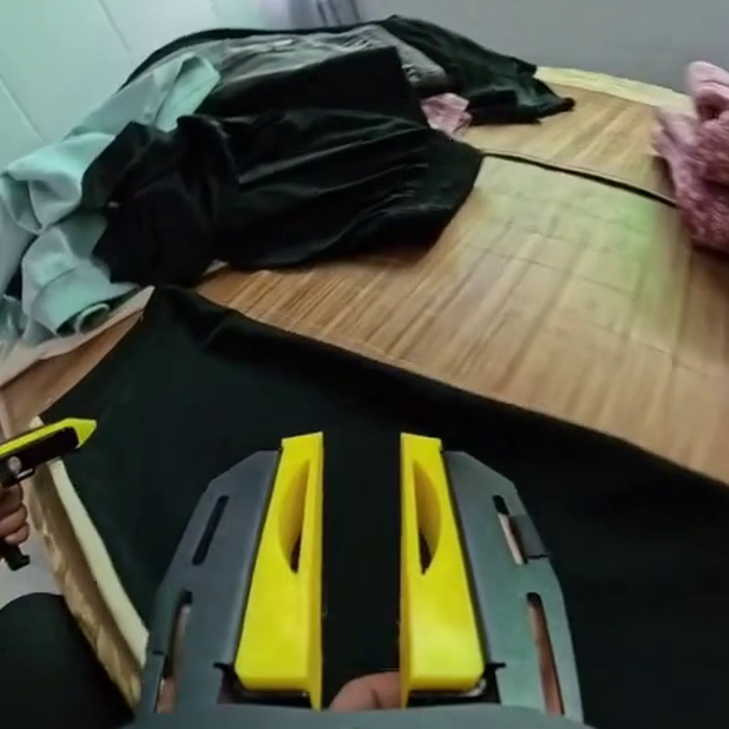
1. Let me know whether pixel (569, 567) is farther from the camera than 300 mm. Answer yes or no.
no
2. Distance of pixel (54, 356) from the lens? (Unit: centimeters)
Maybe 42.8 cm.
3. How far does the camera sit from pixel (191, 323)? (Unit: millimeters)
Roughly 355 mm from the viewpoint.
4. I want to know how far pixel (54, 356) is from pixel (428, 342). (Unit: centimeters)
My estimate is 48.4 cm.
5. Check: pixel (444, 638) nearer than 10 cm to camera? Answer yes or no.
yes
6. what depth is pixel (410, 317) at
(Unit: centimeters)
Somewhere near 30.7 cm.
